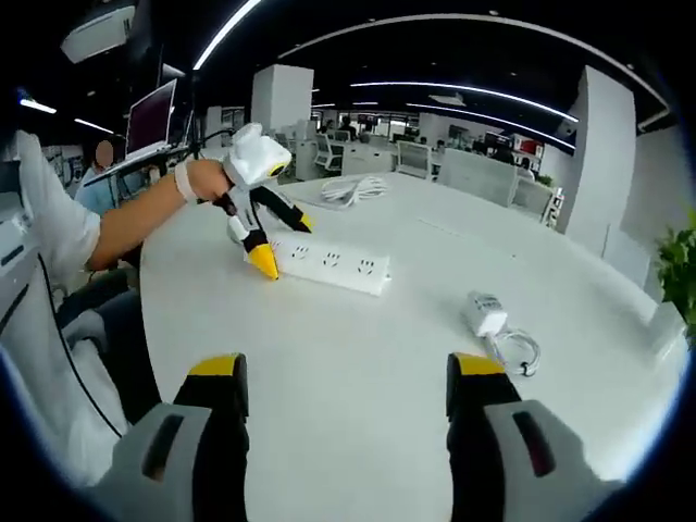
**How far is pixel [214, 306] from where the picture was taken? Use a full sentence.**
The z-distance from the camera to pixel [214, 306] is 23 centimetres.

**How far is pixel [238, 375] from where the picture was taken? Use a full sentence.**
The z-distance from the camera to pixel [238, 375] is 8 centimetres.

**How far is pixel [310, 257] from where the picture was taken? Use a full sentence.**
The z-distance from the camera to pixel [310, 257] is 30 centimetres.

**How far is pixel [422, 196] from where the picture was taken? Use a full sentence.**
The z-distance from the camera to pixel [422, 196] is 74 centimetres.

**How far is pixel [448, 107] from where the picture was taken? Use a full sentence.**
The z-distance from the camera to pixel [448, 107] is 394 centimetres.

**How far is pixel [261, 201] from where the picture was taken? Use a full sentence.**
The z-distance from the camera to pixel [261, 201] is 33 centimetres.

